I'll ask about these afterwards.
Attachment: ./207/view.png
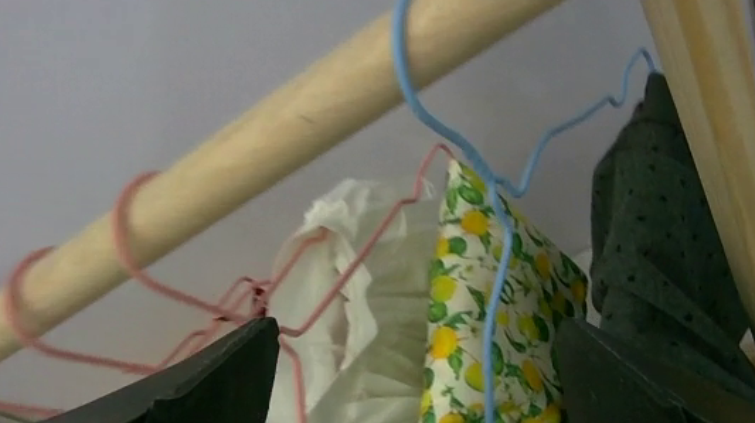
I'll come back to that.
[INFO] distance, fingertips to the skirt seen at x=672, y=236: 24.9 centimetres
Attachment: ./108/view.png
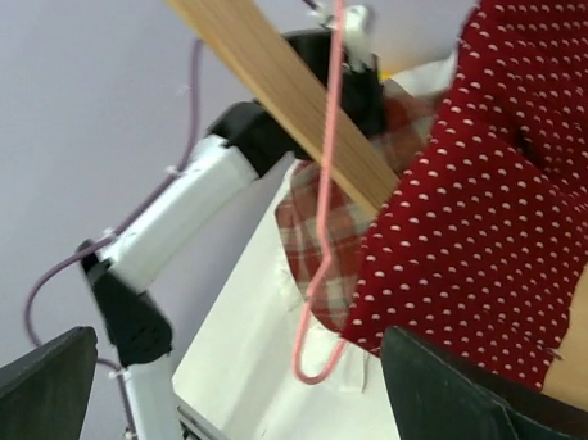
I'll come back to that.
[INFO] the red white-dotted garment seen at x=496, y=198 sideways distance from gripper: 16.9 centimetres to the right
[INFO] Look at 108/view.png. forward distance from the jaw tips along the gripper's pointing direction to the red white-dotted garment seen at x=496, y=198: 16.6 centimetres
